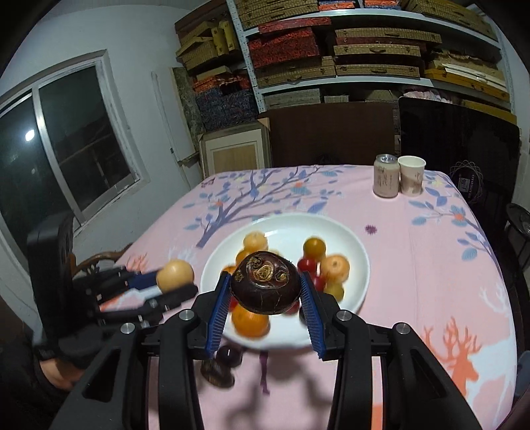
If y grows downward from the top of the photo, does the wrinkled dark purple fruit at pixel (219, 375) have a smaller y than the smooth round dark fruit at pixel (265, 285)?
no
Cutting a taut straight cable from the camera to each object, which object, the wrinkled dark purple fruit at pixel (219, 375) or the smooth round dark fruit at pixel (265, 285), gets the longer cable?
the wrinkled dark purple fruit
First claim: the smooth round dark fruit at pixel (265, 285) is closer to the camera than the wrinkled dark purple fruit at pixel (219, 375). Second claim: the wrinkled dark purple fruit at pixel (219, 375) is closer to the camera than the smooth round dark fruit at pixel (265, 285). Which should be accepted, the second claim or the first claim?
the first claim
